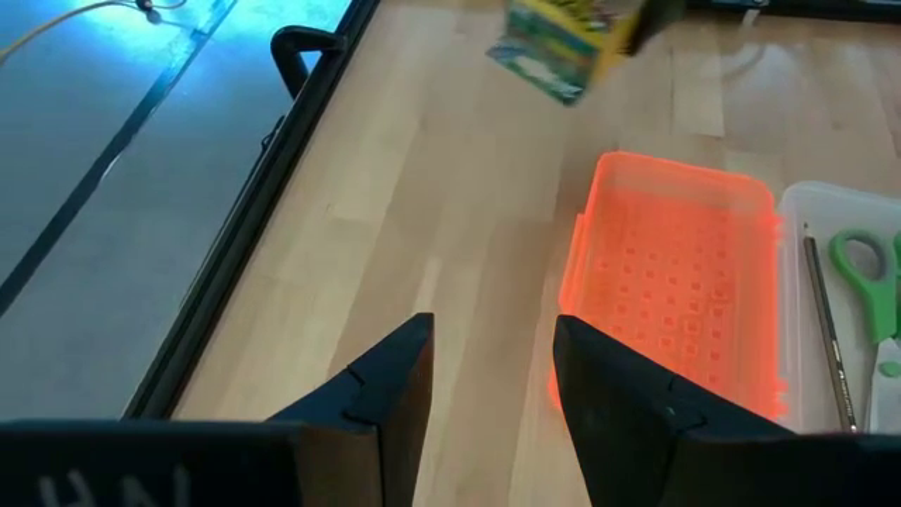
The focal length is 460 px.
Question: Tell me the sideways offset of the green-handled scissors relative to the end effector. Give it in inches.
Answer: right: 11.3 in

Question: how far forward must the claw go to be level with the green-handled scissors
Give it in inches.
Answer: 7.7 in

